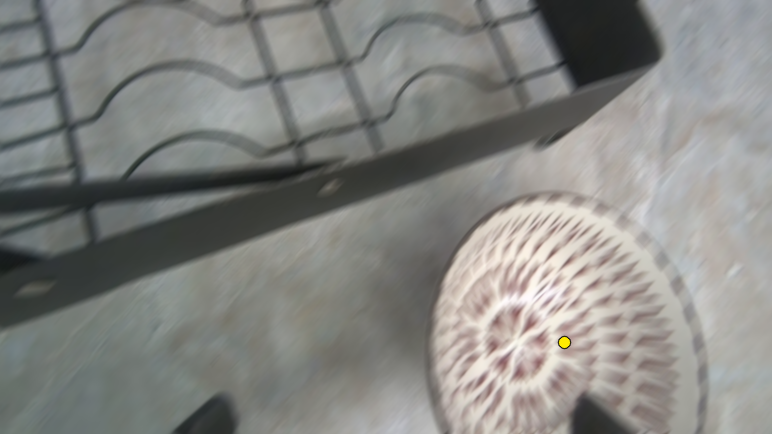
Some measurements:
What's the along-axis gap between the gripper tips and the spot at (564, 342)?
That'd be 0.068 m.
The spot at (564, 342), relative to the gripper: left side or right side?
Right for the spot at (564, 342).
